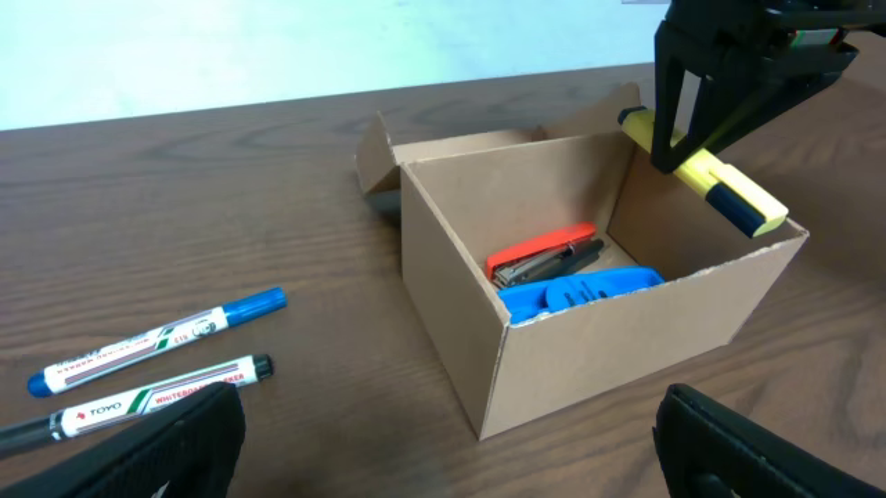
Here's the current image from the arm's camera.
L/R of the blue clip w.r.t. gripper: right
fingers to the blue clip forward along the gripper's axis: 17.5 centimeters
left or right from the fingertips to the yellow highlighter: right
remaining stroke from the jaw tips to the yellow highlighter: 14.8 centimeters
